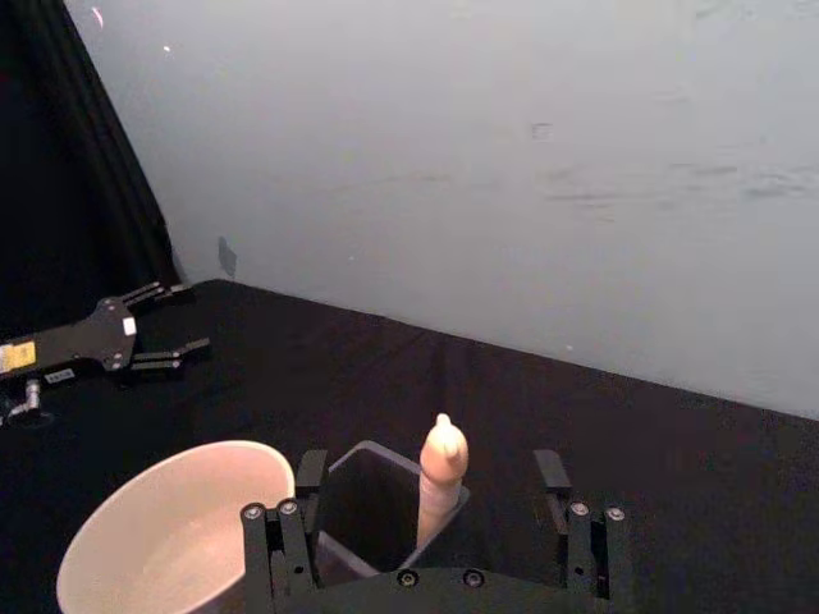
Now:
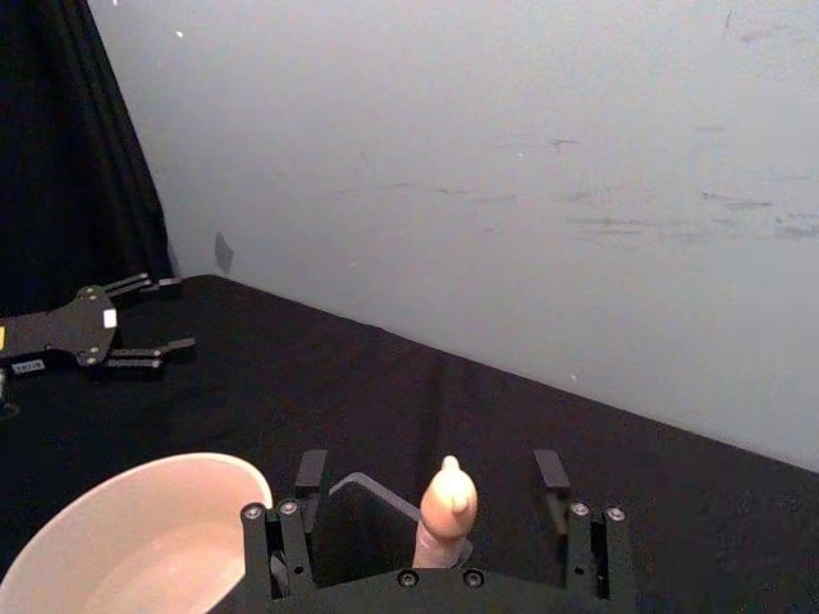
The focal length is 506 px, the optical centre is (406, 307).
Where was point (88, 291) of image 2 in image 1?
[107, 302]
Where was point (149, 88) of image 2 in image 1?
[141, 103]
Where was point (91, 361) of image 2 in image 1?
[116, 366]
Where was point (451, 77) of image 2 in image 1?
[429, 71]
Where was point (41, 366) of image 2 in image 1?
[71, 375]
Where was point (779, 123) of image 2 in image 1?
[734, 93]
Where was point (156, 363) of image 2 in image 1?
[176, 364]
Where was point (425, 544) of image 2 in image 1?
[427, 490]
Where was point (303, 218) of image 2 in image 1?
[301, 216]
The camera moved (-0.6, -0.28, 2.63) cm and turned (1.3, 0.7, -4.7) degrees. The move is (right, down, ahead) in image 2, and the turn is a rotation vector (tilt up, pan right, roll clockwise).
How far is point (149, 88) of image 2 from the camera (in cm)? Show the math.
Match in image 1: (141, 103)
Lens distortion: small
Without the rotation = (141, 103) rotated by (-1.3, -0.7, 4.7) degrees = (153, 94)
Parallax in y = 94 - 88 = 6 px, too small to triangulate
Depth ≈ 80.4 cm
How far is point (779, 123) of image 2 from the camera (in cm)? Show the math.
Match in image 1: (734, 93)
Lens distortion: small
Without the rotation = (734, 93) rotated by (-1.3, -0.7, 4.7) degrees = (738, 135)
Parallax in x = 738 - 779 = -41 px
Pixels from centre = 738 - 406 = 332 px
Depth = (focal length × move right - pixels from centre × move ahead) / parallax = (506 × (-0.6) - 332 × 2.63) / (-41) = (-303.6 - 873.16) / (-41) = -1176.76 / (-41) = 28.7 cm
